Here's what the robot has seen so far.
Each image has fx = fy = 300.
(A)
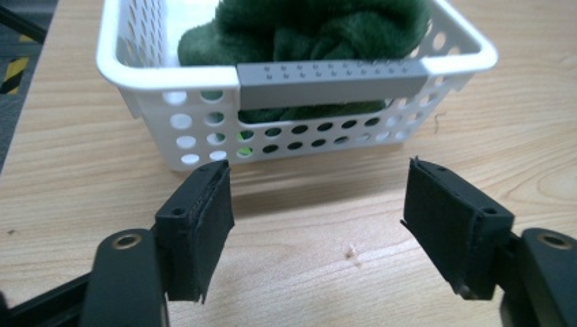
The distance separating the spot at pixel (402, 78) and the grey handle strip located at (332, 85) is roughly 31 millimeters.
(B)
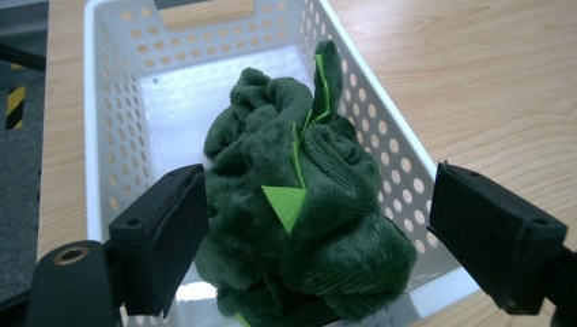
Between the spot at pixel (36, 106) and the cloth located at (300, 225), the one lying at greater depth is the spot at pixel (36, 106).
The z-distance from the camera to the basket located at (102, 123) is 172 millimeters.
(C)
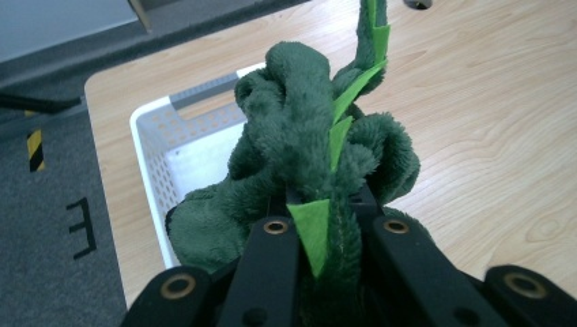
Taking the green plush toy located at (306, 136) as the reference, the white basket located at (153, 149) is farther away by 246 millimeters.
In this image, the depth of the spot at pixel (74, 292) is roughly 872 millimeters.
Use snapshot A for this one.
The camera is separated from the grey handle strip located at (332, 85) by 116 millimeters.
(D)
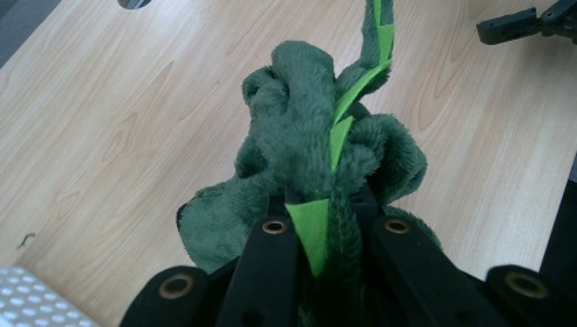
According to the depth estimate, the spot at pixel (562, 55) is 298 millimeters from the camera.
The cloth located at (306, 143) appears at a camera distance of 86 millimeters.
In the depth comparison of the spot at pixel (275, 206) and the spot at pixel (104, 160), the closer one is the spot at pixel (275, 206).
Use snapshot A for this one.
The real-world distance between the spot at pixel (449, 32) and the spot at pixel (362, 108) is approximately 67 millimeters.
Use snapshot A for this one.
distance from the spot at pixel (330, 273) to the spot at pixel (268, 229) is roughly 38 millimeters
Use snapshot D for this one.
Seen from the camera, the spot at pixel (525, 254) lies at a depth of 251 millimeters.
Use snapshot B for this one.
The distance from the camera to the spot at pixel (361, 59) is 194 millimeters.
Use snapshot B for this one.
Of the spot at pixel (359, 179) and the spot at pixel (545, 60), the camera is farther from the spot at pixel (545, 60).
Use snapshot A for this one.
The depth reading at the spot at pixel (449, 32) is 160 millimeters.
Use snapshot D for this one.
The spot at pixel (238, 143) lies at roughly 299 millimeters from the camera.
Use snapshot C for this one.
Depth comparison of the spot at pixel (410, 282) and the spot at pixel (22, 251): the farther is the spot at pixel (22, 251).
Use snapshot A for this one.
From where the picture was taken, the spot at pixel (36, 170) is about 156 millimeters away.
